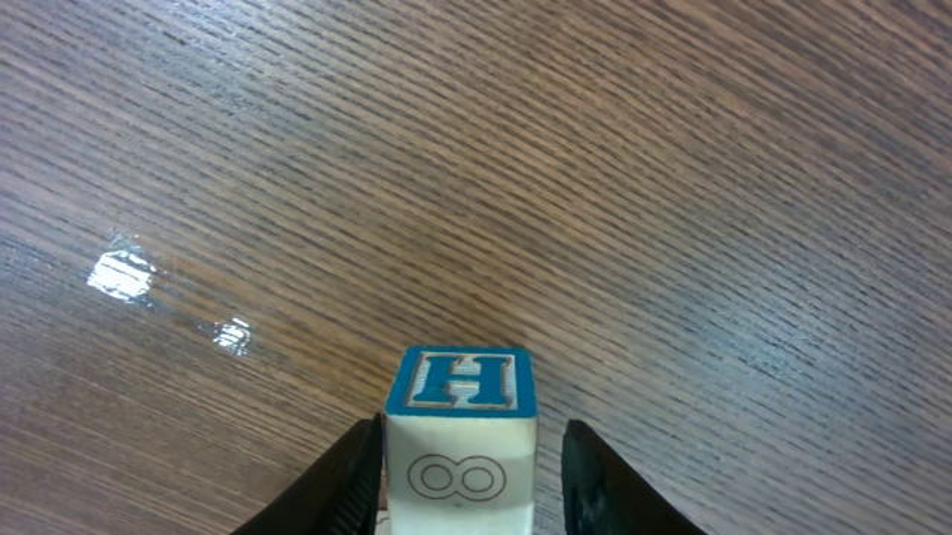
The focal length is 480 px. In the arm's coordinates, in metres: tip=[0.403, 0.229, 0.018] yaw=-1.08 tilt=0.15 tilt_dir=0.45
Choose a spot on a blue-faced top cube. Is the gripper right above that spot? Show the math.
Blue-faced top cube: at (461, 381)
Where the gripper would land: (470, 443)
Offset right in the picture: about -0.002 m
Offset up in the picture: about 0.008 m
Picture right, in the arm's axes = (cos(yaw), sin(yaw)) = (cos(-1.08), sin(-1.08)) = (0.471, -0.882)
Picture up, in the arm's axes = (-sin(yaw), cos(yaw)) = (0.882, 0.471)
Move = offset right * picture right + offset up * picture up = -0.002 * (0.471, -0.882) + 0.008 * (0.882, 0.471) = (0.006, 0.006) m
New position = tip + move = (0.403, 0.229) + (0.006, 0.006) = (0.409, 0.235) m
Distance to move = sqrt(0.006^2 + 0.006^2) = 0.008 m
Lined up (within 0.02 m)? 0.008 < 0.02, so yes
